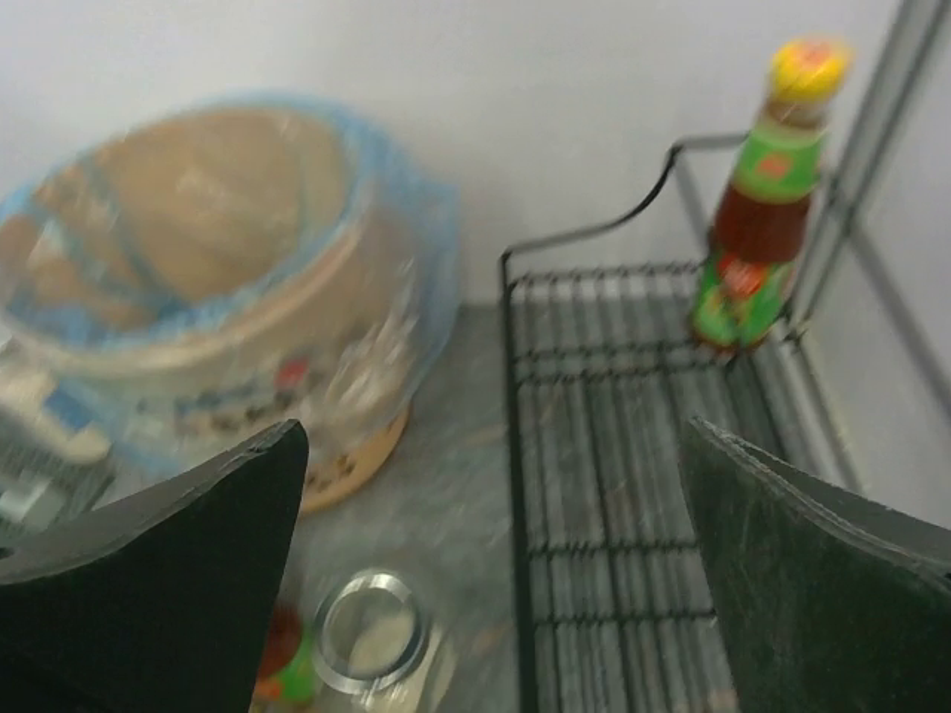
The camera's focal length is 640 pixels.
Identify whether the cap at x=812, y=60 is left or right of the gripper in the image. For the cap at x=812, y=60, it's right.
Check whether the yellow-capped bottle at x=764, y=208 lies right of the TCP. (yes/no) yes
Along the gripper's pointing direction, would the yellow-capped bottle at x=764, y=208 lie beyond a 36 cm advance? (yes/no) no
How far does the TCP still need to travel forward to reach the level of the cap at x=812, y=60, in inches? The cap at x=812, y=60 is 8 in ahead.
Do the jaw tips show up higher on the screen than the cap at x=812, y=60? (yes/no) No.
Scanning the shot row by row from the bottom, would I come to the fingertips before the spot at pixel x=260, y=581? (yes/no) No.
